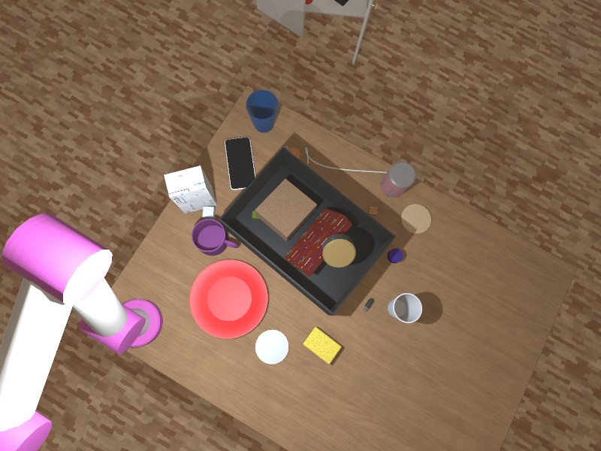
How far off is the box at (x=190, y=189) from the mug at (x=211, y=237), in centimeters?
19.6
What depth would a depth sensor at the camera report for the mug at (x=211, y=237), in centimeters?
117.9
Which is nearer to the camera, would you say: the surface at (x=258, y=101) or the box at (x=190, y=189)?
box at (x=190, y=189)
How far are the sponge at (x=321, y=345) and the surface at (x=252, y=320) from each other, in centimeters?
19.8
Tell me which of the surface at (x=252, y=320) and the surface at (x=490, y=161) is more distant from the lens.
surface at (x=490, y=161)
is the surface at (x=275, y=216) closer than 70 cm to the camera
Nope.
